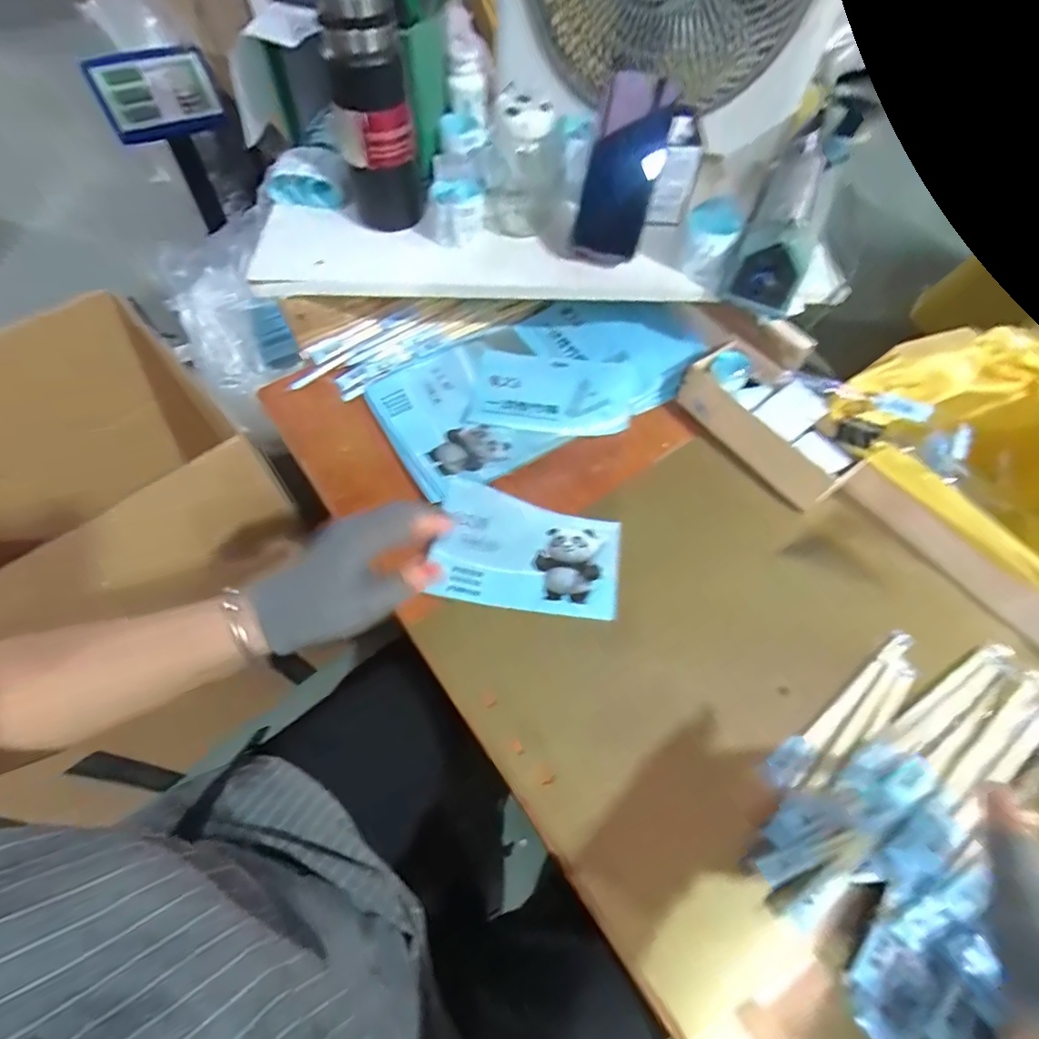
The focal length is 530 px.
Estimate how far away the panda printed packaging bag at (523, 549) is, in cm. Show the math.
Edges: (430, 546), (619, 582)
Physical span: about 20.4 cm
Span in pixels = sqrt((619 - 430)^2 + (582 - 546)^2) = 192 px
Distance = focal length * physical span / span in pixels = 530 * 20.4 / 192 = 56.3 cm
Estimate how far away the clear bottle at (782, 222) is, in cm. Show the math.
Edges: (819, 127), (736, 305)
Physical span: about 22.7 cm
Span in pixels = sqrt((819 - 736)^2 + (305 - 127)^2) = 196 px
Distance = focal length * physical span / span in pixels = 530 * 22.7 / 196 = 61.4 cm
